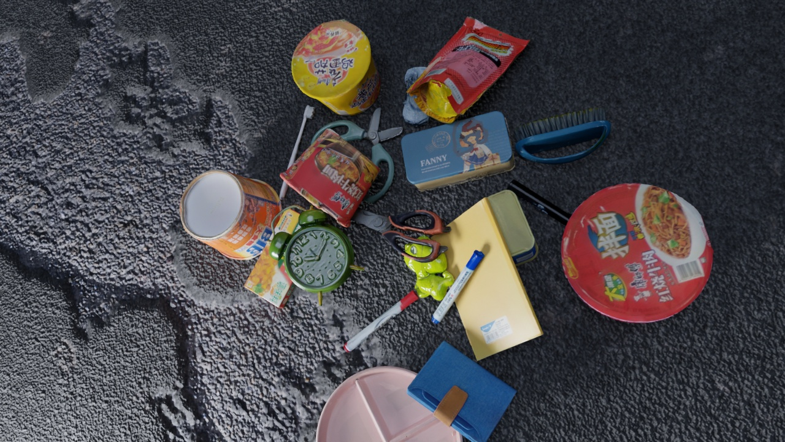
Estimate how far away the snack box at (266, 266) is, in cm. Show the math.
Endpoints: (302, 207), (261, 298)
True size: about 17.0 cm
Apparent size = sqrt((302 - 261)^2 + (298 - 207)^2) = 100 px
Focal length: about 560 px
Depth = focal length * true size / apparent size = 560 * 17.0 / 100 = 95.2 cm
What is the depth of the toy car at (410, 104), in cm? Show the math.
Endpoints: (412, 67), (416, 125)
True size: about 9.9 cm
Apparent size = sqrt((416 - 412)^2 + (125 - 67)^2) = 58 px
Depth = focal length * true size / apparent size = 560 * 9.9 / 58 = 95.6 cm
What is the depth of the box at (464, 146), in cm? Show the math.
Endpoints: (404, 166), (509, 139)
True size: about 17.4 cm
Apparent size = sqrt((509 - 404)^2 + (166 - 139)^2) = 108 px
Depth = focal length * true size / apparent size = 560 * 17.4 / 108 = 90.2 cm
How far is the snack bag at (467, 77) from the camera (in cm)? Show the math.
Endpoints: (498, 30), (427, 115)
True size: about 17.8 cm
Apparent size = sqrt((498 - 427)^2 + (115 - 30)^2) = 111 px
Depth = focal length * true size / apparent size = 560 * 17.8 / 111 = 89.8 cm
